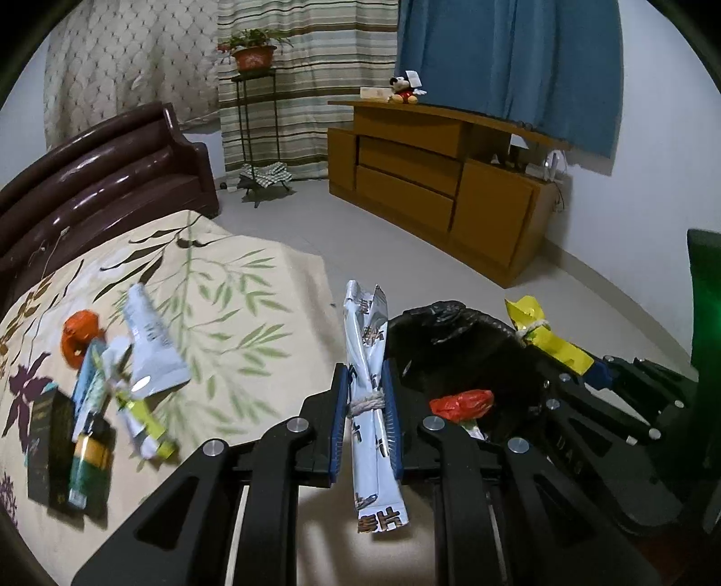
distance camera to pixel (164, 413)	12.8 centimetres.
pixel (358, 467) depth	8.9 centimetres.
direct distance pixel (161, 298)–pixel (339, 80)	211.8 centimetres.
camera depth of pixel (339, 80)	155.2 centimetres.
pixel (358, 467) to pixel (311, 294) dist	16.4 centimetres.
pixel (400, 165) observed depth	128.6 centimetres.
